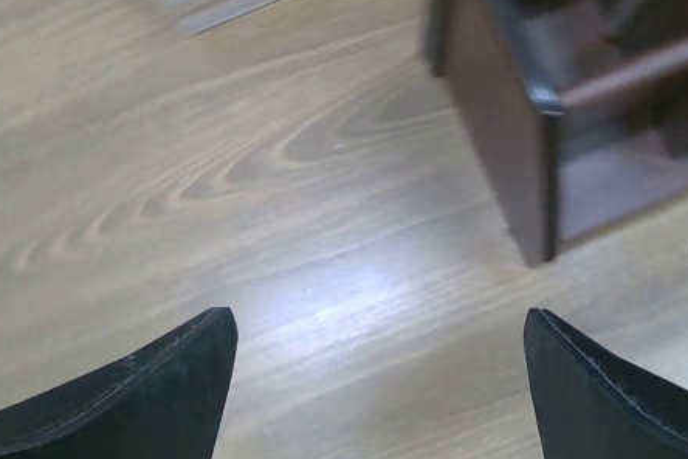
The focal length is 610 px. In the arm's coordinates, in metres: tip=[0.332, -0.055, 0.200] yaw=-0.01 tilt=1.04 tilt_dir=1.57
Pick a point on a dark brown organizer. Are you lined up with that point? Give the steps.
Dark brown organizer: at (636, 138)
Where the gripper would land if it went straight down: (400, 337)
Offset right in the image ≈ 0.116 m
Offset up in the image ≈ 0.092 m
Image right, in the arm's axes = (cos(yaw), sin(yaw)) = (cos(-0.01), sin(-0.01)) = (1.000, -0.010)
Image up, in the arm's axes = (-sin(yaw), cos(yaw)) = (0.010, 1.000)
Move = offset right × image right + offset up × image up = 0.116 × (1.000, -0.010) + 0.092 × (0.010, 1.000) = (0.117, 0.091) m
Target = tip + move = (0.332, -0.055) + (0.117, 0.091) = (0.449, 0.036) m
Distance to move = √(0.117² + 0.091²) = 0.148 m
Lined up (within 0.02 m)? 0.148 ≥ 0.02, so no
